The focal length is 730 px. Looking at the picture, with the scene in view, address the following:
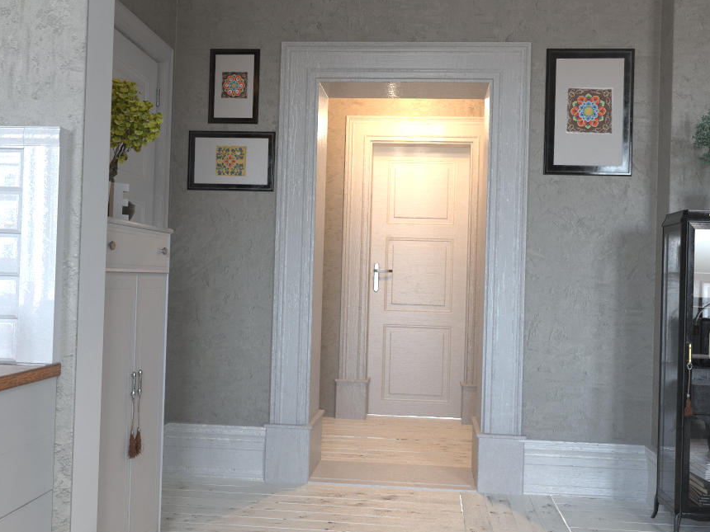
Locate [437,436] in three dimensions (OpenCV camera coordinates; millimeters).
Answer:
(584, 1214, 5183)

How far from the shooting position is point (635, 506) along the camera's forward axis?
368cm

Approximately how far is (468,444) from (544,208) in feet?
6.23

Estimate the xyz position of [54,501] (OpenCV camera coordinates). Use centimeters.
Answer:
(-85, 66, 207)

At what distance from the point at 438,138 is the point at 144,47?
275 centimetres

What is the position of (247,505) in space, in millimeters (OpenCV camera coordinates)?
(-521, 1158, 3543)

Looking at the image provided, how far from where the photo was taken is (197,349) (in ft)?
13.3

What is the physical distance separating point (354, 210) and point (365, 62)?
194cm

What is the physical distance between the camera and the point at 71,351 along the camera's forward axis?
6.82 feet

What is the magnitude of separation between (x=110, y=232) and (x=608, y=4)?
2912 mm

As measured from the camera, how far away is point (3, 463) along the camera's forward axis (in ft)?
6.00

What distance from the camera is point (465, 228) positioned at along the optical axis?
5891 mm

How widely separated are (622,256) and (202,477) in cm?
256

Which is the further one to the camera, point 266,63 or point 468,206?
point 468,206

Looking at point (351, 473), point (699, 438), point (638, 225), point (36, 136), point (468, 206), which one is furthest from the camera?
point (468, 206)

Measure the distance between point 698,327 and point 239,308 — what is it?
2312 millimetres

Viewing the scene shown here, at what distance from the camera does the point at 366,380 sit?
226 inches

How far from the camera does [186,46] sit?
4.10 meters

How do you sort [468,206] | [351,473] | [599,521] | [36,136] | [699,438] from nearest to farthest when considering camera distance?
[36,136]
[699,438]
[599,521]
[351,473]
[468,206]

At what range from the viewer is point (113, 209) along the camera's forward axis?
2600 mm

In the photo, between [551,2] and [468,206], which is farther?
[468,206]

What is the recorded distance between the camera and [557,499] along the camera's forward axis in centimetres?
376

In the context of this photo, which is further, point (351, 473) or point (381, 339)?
point (381, 339)
